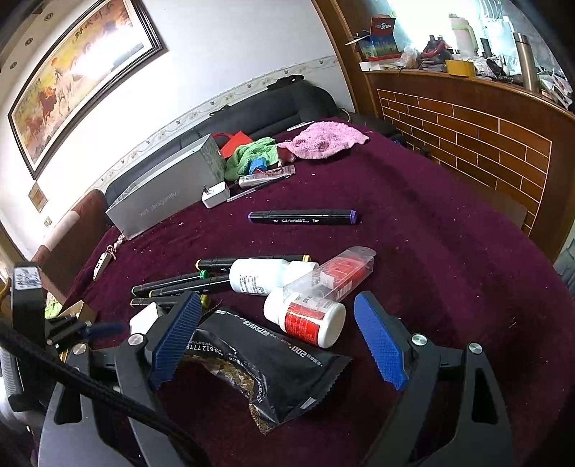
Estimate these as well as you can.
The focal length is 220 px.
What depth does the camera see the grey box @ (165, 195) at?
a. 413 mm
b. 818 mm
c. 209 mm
a
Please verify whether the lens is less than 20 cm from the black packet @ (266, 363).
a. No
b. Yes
b
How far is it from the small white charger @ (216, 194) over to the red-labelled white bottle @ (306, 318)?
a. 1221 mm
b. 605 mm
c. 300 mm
c
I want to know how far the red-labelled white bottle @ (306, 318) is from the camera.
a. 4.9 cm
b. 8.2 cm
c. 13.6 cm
c
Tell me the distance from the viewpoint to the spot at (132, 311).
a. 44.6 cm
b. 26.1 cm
b
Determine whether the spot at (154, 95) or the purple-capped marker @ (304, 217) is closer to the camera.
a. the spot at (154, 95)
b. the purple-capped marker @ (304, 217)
b
